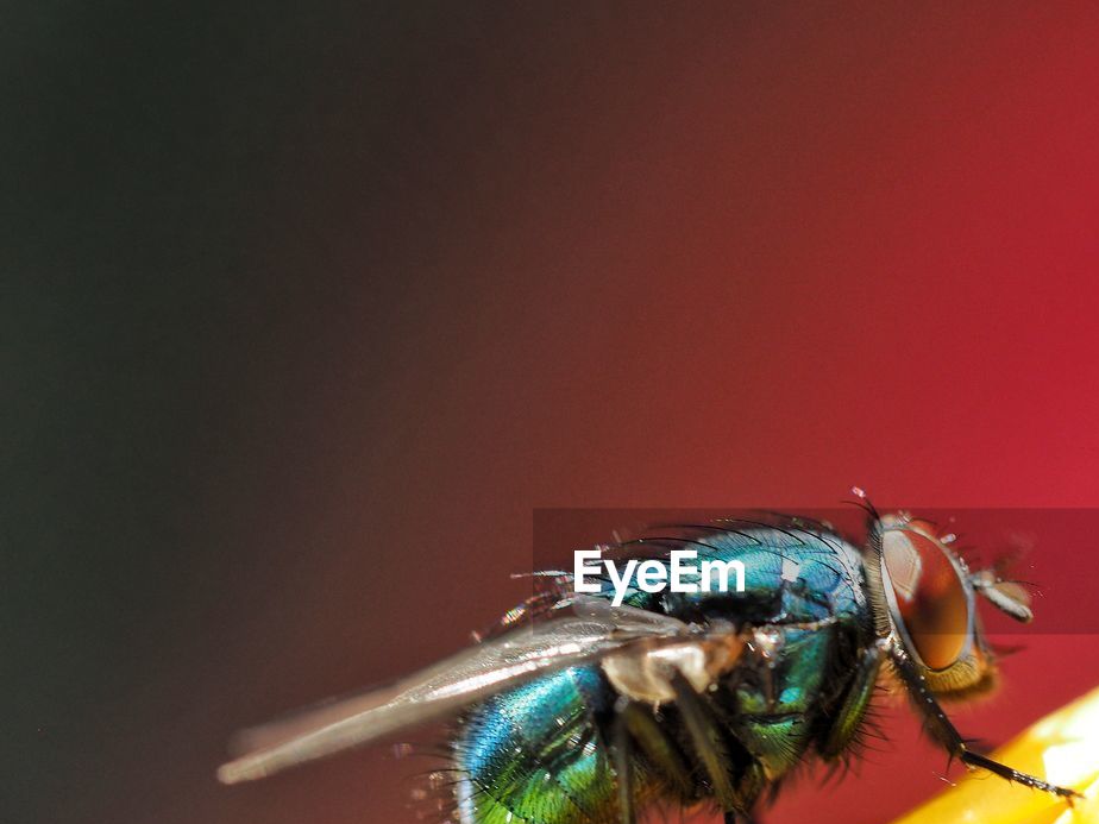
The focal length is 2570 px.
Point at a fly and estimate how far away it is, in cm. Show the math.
Location: (674, 699)
Edge pixels: (224, 778), (1028, 596)
Size in pixels = √((1028 - 224)² + (778 - 596)²) = 824 px
Real size ≈ 1.2 cm
Depth = focal length · real size / size in pixels = 2570 · 1.2 / 824 = 3.7 cm
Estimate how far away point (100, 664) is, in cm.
4.7
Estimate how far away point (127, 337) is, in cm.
4.9
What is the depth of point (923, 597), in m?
0.039
